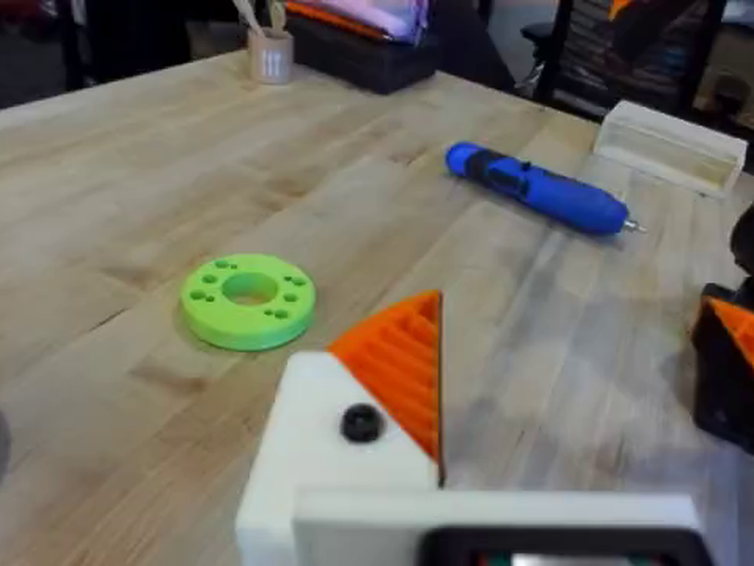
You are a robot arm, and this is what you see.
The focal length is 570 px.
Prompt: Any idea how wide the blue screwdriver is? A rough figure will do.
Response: 4 cm

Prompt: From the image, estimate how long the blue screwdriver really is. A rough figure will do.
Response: 23 cm

